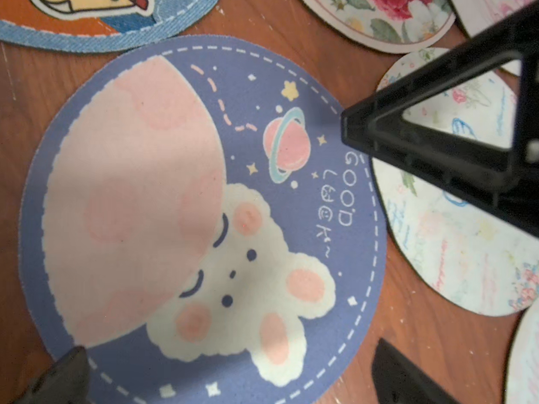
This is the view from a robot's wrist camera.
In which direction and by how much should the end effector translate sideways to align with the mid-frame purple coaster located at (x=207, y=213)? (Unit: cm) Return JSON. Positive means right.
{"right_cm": -1.2}
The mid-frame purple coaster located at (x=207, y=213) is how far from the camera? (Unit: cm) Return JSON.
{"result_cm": 13.8}
